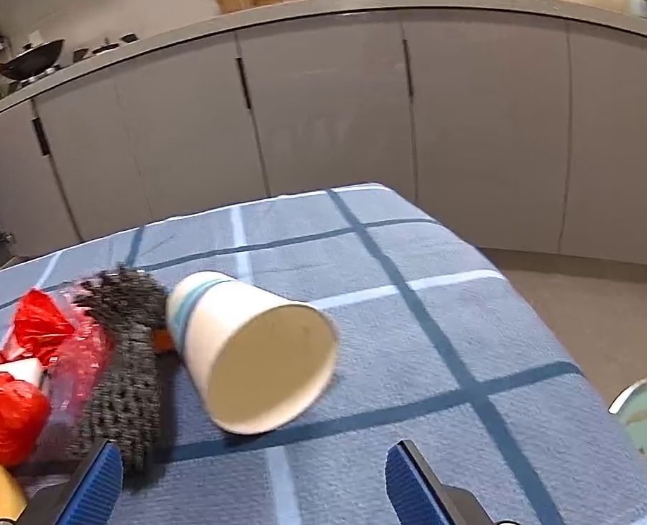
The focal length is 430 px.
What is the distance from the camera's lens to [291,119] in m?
1.123

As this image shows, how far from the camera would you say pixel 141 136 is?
1.230 m

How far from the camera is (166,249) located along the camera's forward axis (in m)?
0.388

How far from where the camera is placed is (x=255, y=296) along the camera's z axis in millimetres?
198

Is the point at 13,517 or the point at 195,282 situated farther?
the point at 195,282

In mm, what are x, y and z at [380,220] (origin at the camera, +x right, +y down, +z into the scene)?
(52, -39, 395)

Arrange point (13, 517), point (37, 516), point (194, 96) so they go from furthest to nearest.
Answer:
point (194, 96)
point (13, 517)
point (37, 516)

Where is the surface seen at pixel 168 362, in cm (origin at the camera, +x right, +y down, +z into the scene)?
(-9.6, 6.1, 25.3)

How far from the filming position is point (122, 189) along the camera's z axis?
134.2cm

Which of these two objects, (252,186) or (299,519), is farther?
(252,186)

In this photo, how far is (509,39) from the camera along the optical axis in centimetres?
88.8

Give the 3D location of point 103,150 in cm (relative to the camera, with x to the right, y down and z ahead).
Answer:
(-70.4, -39.6, 127.8)

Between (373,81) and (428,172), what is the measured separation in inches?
10.77

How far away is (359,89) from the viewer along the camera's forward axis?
3.435 ft

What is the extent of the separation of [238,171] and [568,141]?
0.918m

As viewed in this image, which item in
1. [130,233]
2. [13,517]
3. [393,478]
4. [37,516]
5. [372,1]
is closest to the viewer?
[37,516]

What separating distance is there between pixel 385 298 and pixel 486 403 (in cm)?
10.8

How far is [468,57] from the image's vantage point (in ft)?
3.086

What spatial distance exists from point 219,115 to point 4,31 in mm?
1671

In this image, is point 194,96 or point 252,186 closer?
point 194,96

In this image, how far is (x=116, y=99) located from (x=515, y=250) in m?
1.258

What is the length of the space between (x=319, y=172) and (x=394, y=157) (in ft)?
0.686

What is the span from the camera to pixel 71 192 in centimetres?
138.8
